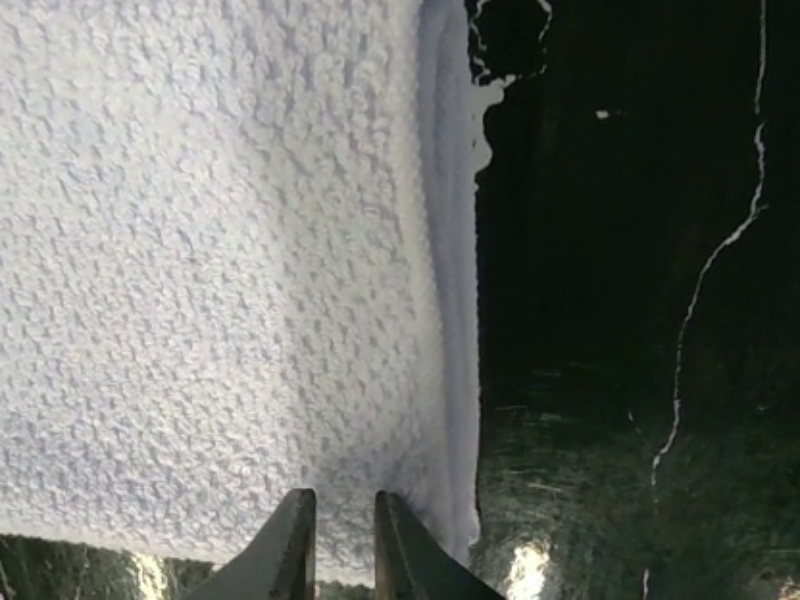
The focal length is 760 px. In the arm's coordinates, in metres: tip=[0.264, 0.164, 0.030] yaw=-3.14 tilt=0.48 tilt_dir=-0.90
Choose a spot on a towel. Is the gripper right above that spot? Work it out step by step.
Towel: at (102, 260)
Spot straight below the gripper: (352, 492)
Offset right in the image ≈ -0.054 m
Offset up in the image ≈ 0.042 m
Image right, in the arm's axes = (cos(yaw), sin(yaw)) = (cos(-3.14), sin(-3.14)) = (-1.000, -0.002)
Image up, in the arm's axes = (-sin(yaw), cos(yaw)) = (0.002, -1.000)
Move = offset right · image right + offset up · image up = -0.054 · (-1.000, -0.002) + 0.042 · (0.002, -1.000) = (0.054, -0.042) m
New position = tip + move = (0.264, 0.164) + (0.054, -0.042) = (0.318, 0.122) m
Distance to move = √(0.054² + (-0.042)²) = 0.068 m
Lined up (within 0.02 m)? 0.068 ≥ 0.02, so no
